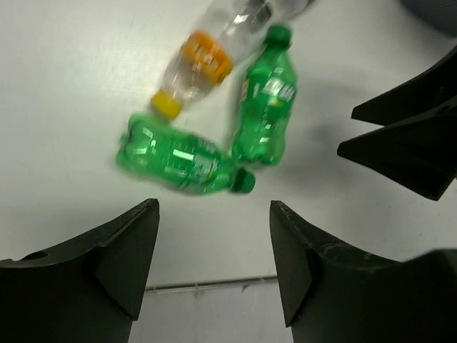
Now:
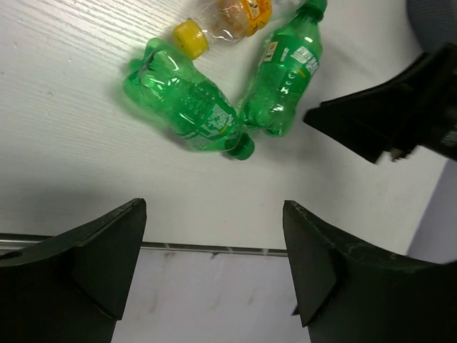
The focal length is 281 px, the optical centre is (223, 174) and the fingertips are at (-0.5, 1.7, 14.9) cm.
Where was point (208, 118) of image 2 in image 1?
[192, 168]
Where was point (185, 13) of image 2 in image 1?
[159, 83]
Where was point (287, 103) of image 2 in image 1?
[272, 132]
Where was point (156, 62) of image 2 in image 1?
[134, 134]
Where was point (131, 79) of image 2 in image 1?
[120, 152]
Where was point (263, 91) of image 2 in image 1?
[251, 127]
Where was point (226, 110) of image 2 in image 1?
[209, 156]
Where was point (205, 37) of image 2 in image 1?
[179, 97]
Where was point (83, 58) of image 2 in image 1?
[85, 144]
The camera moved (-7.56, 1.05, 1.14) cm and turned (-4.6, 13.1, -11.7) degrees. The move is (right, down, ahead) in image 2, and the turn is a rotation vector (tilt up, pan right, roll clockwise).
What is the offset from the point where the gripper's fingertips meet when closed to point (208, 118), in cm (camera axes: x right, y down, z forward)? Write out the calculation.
In image 1: (192, 168)
Lens distortion: small
With the camera's turn undone = (192, 168) rotated by (4.6, -13.1, 11.7) degrees = (129, 131)
Disparity in x = 129 - 208 = -79 px
Pixels from centre = 129 - 223 = -94 px
Depth = (focal length * move right - pixels from centre * move ahead) / disparity = (281 * (-7.56) - (-94) * 1.14) / (-79) = (-2124.36 - (-107.16)) / (-79) = -2017.2 / (-79) = 25.5 cm
Right of the camera = (x - centre x) * depth / focal length = (208 - 223) * 25.5 / 281 = -1.4 cm
Down from the camera = (y - centre y) * depth / focal length = (118 - 174) * 25.5 / 281 = -5.1 cm
Offset = (right, down, depth) - fingertips = (-1.4, -5.1, 25.5) - (-0.5, 1.7, 14.9) = (-0.9, -6.8, 10.6) cm
Between the fingers? no
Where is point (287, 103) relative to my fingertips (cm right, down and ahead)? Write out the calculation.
In image 1: (272, 132)
Lens distortion: small
With the camera's turn undone = (272, 132) rotated by (4.6, -13.1, 11.7) degrees = (218, 114)
Disparity in x = 218 - 287 = -69 px
Pixels from centre = 218 - 223 = -5 px
Depth = (focal length * move right - pixels from centre * move ahead) / disparity = (281 * (-7.56) - (-5) * 1.14) / (-69) = (-2124.36 - (-5.7)) / (-69) = -2118.66 / (-69) = 30.7 cm
Right of the camera = (x - centre x) * depth / focal length = (287 - 223) * 30.7 / 281 = 7.0 cm
Down from the camera = (y - centre y) * depth / focal length = (103 - 174) * 30.7 / 281 = -7.8 cm
Offset = (right, down, depth) - fingertips = (7.0, -7.8, 30.7) - (-0.5, 1.7, 14.9) = (7.5, -9.5, 15.8) cm
Between the fingers? no
